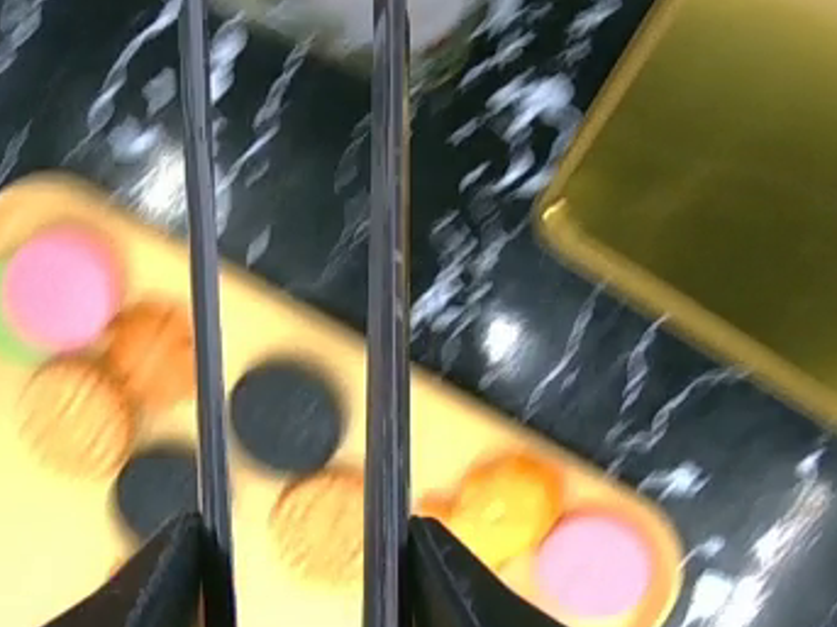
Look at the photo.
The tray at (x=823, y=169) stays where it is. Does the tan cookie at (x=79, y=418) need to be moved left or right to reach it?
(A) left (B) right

B

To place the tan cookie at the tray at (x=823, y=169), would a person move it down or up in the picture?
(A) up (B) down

A

